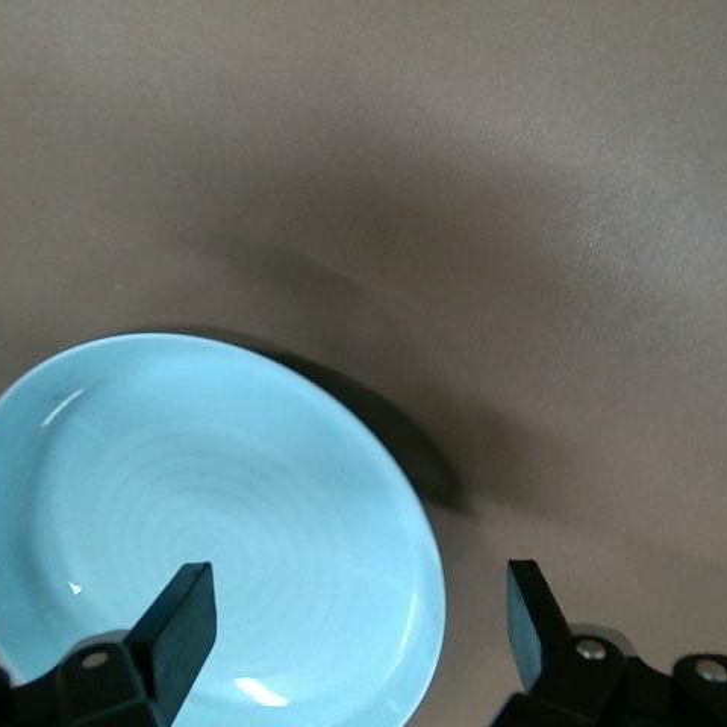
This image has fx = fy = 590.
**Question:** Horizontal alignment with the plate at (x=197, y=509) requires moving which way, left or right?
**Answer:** left

